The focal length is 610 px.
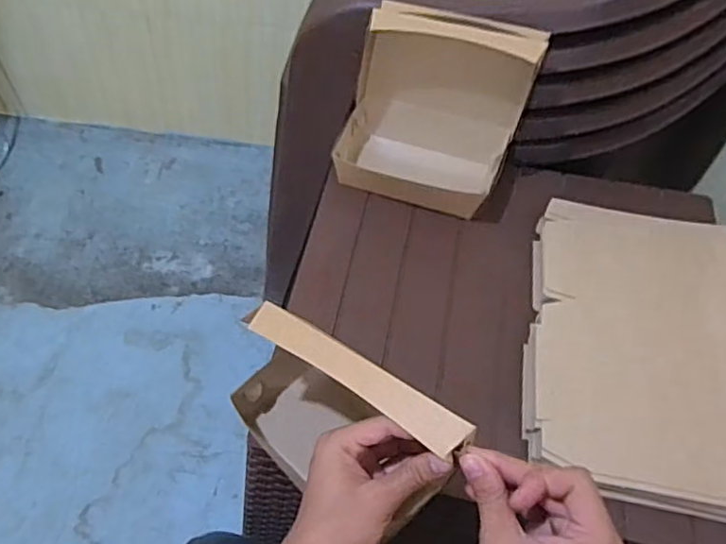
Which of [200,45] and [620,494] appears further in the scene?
[200,45]

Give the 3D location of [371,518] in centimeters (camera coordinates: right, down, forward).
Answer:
(0.5, 16.9, 40.1)

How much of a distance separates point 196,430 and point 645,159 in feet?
3.13

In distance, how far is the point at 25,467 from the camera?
3.434 feet

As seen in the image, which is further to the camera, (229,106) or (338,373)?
(229,106)

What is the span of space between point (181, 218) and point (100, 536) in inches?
31.92

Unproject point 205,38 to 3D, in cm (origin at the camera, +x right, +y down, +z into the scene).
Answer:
(-39.0, -55.2, 150.6)

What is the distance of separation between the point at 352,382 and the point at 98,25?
4.669ft

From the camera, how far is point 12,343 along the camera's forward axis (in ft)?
4.02

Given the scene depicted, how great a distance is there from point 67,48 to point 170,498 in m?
1.18

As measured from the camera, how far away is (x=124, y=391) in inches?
46.57

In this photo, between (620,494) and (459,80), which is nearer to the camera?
(620,494)

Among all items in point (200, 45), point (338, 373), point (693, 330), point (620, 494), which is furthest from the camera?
point (200, 45)

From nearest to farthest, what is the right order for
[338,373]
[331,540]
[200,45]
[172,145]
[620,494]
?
[331,540], [338,373], [620,494], [200,45], [172,145]

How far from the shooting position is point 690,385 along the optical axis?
24.20 inches

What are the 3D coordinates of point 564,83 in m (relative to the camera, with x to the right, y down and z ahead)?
(0.222, -0.209, 0.792)

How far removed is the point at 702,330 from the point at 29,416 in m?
1.13

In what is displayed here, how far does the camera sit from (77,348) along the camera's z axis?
1235mm

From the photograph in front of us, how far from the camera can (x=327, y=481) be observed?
16.13 inches

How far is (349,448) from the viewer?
16.51 inches

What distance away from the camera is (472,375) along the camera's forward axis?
616mm

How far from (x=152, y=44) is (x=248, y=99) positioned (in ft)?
0.87

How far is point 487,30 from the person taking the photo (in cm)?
71.7
